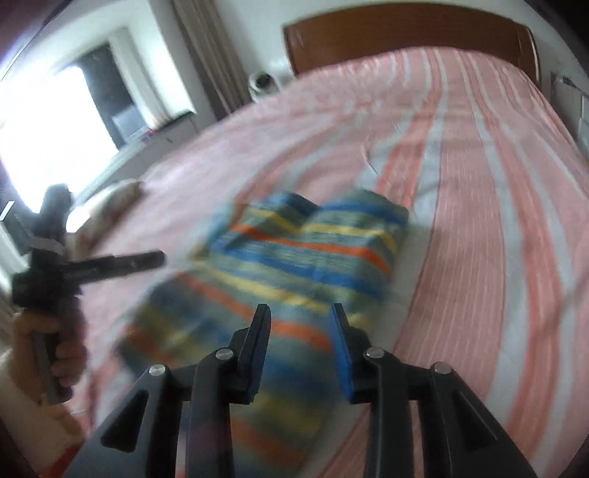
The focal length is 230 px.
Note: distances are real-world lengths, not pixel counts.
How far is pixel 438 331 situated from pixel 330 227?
127 millimetres

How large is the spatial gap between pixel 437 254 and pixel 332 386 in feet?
0.43

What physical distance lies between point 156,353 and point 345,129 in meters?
0.47

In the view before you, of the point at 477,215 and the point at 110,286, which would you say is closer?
the point at 477,215

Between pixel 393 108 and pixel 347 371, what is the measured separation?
0.62 m

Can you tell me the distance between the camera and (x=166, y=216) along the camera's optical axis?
346 mm

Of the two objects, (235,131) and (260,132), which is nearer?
(260,132)

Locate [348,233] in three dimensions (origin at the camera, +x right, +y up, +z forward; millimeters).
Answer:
(42, 16, 188)

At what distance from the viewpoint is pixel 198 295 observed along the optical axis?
18.9cm

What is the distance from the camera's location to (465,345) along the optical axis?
0.11 m

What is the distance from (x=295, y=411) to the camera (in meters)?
0.11

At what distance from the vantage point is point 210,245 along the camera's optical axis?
0.795ft

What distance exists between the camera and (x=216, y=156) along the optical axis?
0.50m

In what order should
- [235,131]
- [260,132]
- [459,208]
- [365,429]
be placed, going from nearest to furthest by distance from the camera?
[365,429] → [459,208] → [260,132] → [235,131]

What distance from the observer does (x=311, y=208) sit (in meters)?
0.24

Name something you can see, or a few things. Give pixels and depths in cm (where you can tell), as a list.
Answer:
- window (48, 129)
- patterned pillow (110, 205): 45.5 cm
- wooden headboard (405, 37)

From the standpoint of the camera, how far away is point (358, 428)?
0.317 ft

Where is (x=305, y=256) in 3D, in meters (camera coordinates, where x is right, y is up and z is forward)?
(0.006, -0.003, 0.187)
